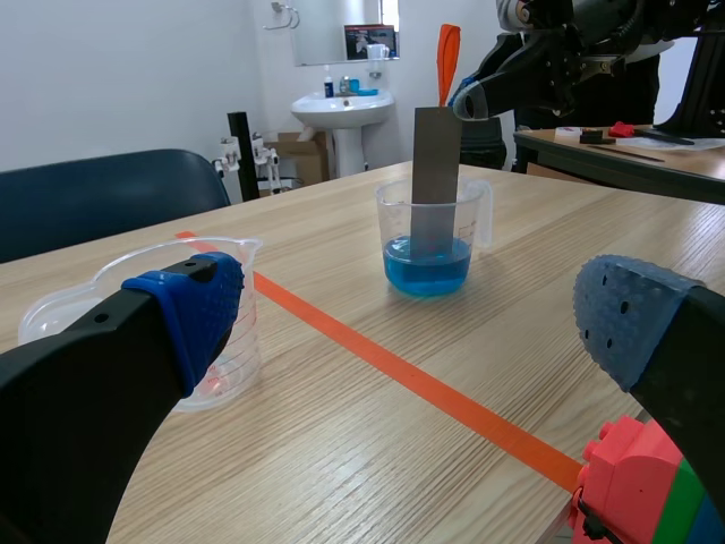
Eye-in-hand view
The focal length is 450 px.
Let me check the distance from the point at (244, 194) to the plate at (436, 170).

Looks like 66.4 in.

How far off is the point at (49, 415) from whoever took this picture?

Close to 2.4 in.

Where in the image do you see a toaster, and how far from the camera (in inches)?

This photo doesn't show any toaster.

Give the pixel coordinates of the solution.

(427, 269)

